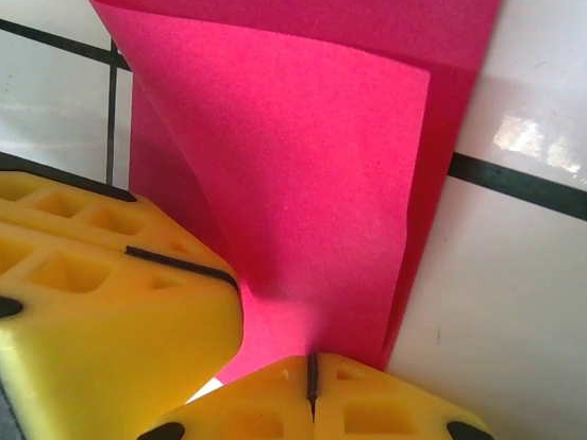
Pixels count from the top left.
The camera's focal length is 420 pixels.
### Depth to pixel [414, 344], please. No need to be exact.
About 78 millimeters

### Say the depth of pixel [234, 191]. No need to be exact.
About 94 millimeters

### Who's closer to the camera, pixel [262, 172] or pixel [473, 55]?
Pixel [473, 55]

